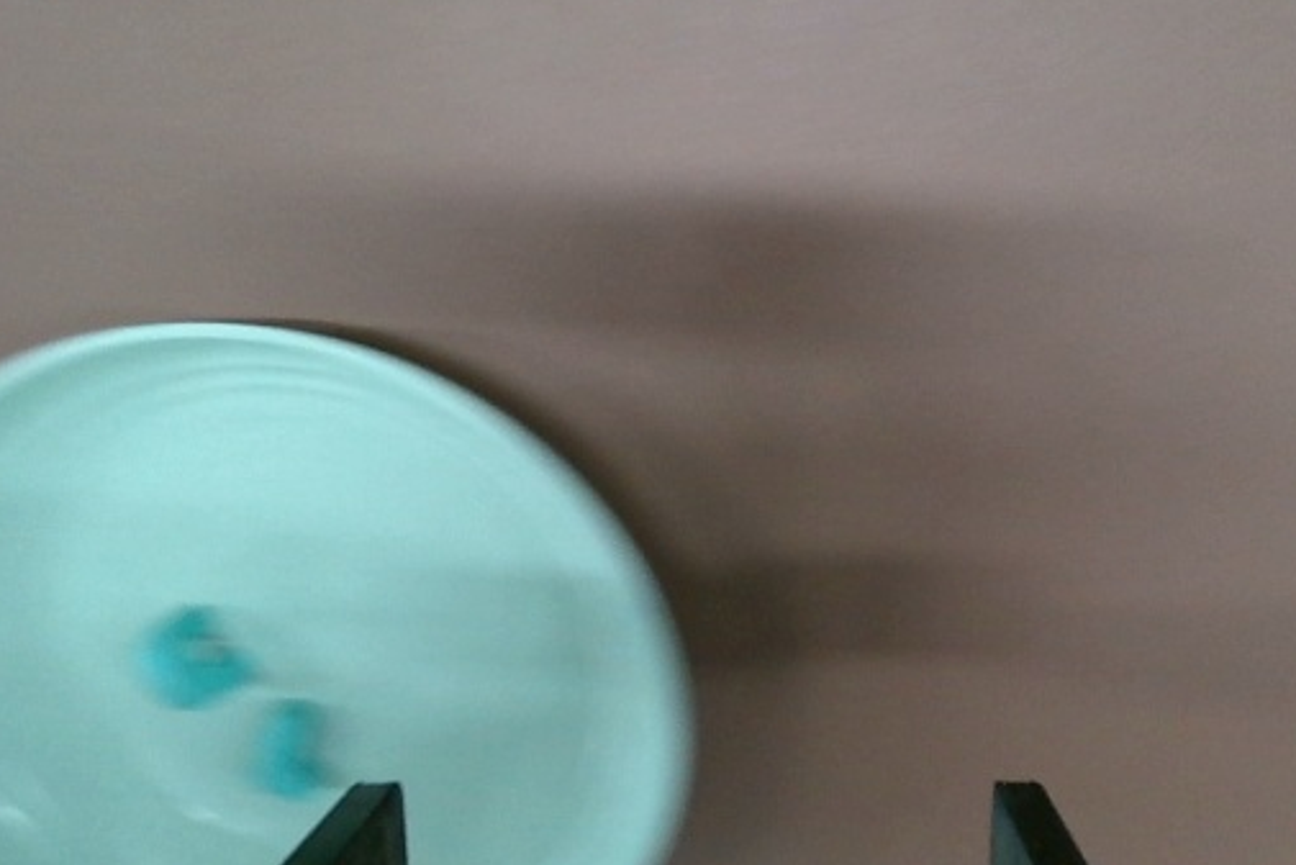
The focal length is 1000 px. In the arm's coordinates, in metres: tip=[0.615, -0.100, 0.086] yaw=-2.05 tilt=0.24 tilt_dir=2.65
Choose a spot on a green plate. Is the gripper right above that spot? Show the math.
Green plate: at (411, 576)
Where the gripper would land: (724, 550)
Offset right in the picture ~ -0.079 m
Offset up in the picture ~ -0.003 m
Picture right, in the arm's axes = (cos(yaw), sin(yaw)) = (cos(-2.05), sin(-2.05)) = (-0.461, -0.887)
Picture up, in the arm's axes = (-sin(yaw), cos(yaw)) = (0.887, -0.461)
Move = offset right * picture right + offset up * picture up = -0.079 * (-0.461, -0.887) + (-0.003) * (0.887, -0.461) = (0.034, 0.071) m
New position = tip + move = (0.615, -0.100) + (0.034, 0.071) = (0.649, -0.029) m
Distance to move = sqrt(0.034**2 + 0.071**2) = 0.079 m
Lined up (within 0.02 m)? 0.079 >= 0.02, so no
